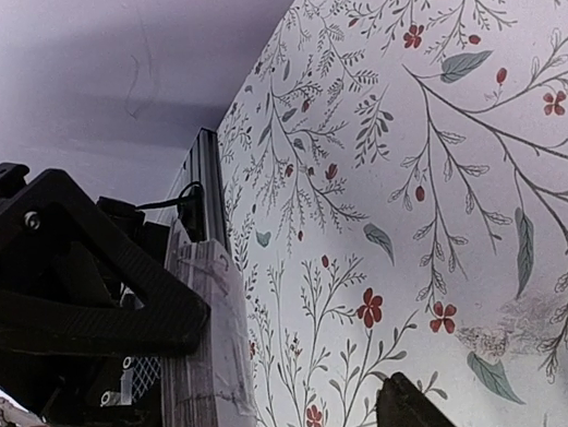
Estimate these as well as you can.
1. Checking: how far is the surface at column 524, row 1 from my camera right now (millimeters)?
Close to 136 millimeters.
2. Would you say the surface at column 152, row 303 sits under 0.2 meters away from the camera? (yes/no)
Yes
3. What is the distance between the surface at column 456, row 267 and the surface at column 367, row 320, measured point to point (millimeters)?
I get 58 millimeters.
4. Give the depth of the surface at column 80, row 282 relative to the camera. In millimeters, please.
I'd estimate 131 millimeters.
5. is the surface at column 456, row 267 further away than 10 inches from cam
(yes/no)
No
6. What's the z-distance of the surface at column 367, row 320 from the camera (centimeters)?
Its depth is about 18.6 centimeters.
